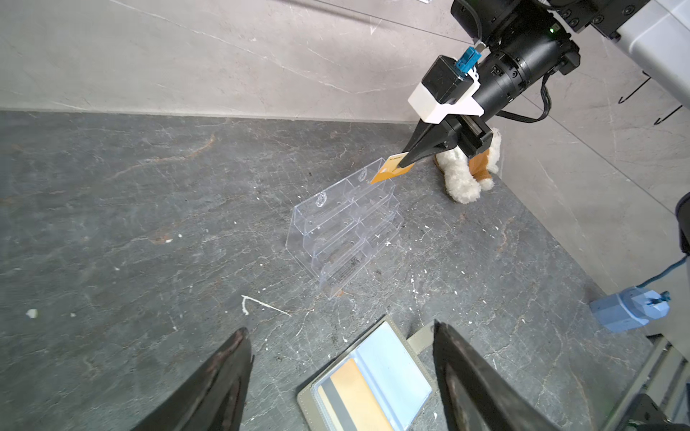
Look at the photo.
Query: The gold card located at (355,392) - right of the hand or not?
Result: yes
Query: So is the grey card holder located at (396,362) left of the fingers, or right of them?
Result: right
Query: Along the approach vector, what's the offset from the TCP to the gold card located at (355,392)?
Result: 10.1 cm
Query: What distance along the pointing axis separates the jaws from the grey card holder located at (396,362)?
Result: 13.7 cm
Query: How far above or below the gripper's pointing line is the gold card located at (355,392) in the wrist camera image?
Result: 22.8 cm down
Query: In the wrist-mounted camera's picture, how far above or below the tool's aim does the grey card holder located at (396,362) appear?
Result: 23.2 cm down
